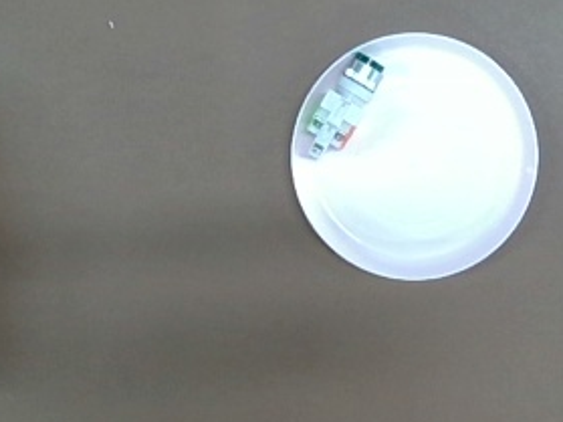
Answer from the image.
1. How wide must the gripper open to fit around the plate, in mm? Just the number.
184
2. Estimate the camera's range to the plate. Answer in mm. Just the number.
602
